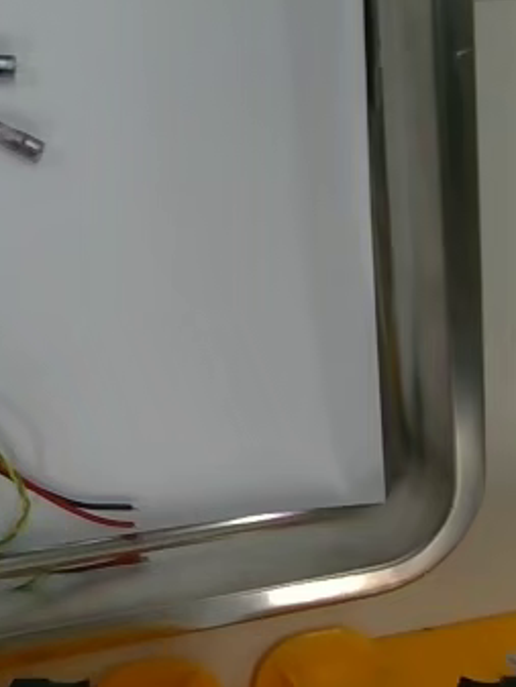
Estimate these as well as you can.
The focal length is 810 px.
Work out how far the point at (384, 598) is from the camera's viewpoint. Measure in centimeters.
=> ~30.7 cm.
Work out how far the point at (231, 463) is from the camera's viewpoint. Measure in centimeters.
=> ~27.8 cm.
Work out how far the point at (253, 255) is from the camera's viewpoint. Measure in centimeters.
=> ~25.8 cm.
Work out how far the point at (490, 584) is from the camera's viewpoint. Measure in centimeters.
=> ~31.4 cm.
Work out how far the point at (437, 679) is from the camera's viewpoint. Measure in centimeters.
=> ~27.9 cm.
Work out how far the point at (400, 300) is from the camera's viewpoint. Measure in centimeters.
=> ~26.4 cm.
